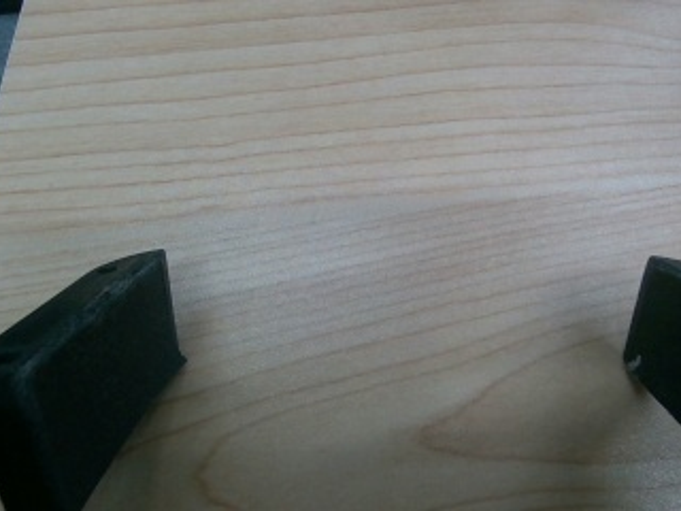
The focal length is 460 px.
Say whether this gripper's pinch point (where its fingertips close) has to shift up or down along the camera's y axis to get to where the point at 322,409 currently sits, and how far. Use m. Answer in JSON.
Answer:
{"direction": "down", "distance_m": 0.024}

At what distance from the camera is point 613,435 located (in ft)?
0.296

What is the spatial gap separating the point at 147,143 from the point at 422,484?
10.5 cm

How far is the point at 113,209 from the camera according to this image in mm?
115

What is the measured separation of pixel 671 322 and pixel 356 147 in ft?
0.261

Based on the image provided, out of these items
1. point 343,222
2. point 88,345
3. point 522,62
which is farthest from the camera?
point 522,62

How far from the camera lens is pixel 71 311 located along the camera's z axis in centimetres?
6.3

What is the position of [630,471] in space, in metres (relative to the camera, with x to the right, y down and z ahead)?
(0.057, 0.042, 0.087)

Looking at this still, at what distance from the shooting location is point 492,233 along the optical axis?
0.361 feet

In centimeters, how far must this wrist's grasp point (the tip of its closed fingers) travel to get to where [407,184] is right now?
2.6

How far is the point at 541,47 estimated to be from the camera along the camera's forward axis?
0.443 ft

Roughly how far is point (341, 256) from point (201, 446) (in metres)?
0.049

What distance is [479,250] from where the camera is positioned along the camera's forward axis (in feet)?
0.355

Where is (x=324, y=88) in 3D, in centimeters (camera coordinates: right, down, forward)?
(-0.4, -4.7, 13.0)

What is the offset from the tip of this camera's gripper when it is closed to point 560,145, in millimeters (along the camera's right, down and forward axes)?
(45, -37, 7)

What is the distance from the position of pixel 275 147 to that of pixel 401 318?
56 mm

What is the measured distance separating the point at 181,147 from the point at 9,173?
0.043 meters

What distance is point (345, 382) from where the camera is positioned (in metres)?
0.097

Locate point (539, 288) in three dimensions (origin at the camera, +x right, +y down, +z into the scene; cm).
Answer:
(4.6, 0.8, 10.4)

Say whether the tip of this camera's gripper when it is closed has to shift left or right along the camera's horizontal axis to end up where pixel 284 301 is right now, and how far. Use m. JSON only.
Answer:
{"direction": "left", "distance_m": 0.026}

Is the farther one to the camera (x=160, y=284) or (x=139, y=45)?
(x=139, y=45)

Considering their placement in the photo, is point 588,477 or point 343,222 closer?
point 588,477

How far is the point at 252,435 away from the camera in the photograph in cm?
9.3

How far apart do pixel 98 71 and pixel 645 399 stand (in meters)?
0.161

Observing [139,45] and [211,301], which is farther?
[139,45]

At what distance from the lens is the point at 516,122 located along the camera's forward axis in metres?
0.124

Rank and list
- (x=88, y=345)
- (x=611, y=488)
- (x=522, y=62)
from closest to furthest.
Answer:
1. (x=88, y=345)
2. (x=611, y=488)
3. (x=522, y=62)
